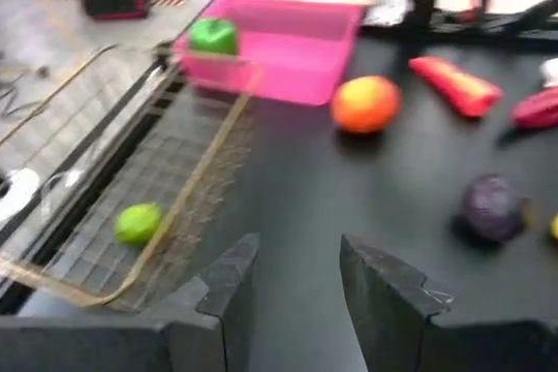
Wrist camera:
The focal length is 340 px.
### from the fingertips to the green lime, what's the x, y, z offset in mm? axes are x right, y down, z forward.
(-151, 16, 245)

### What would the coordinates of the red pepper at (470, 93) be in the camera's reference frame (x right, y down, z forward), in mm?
(269, -129, 446)

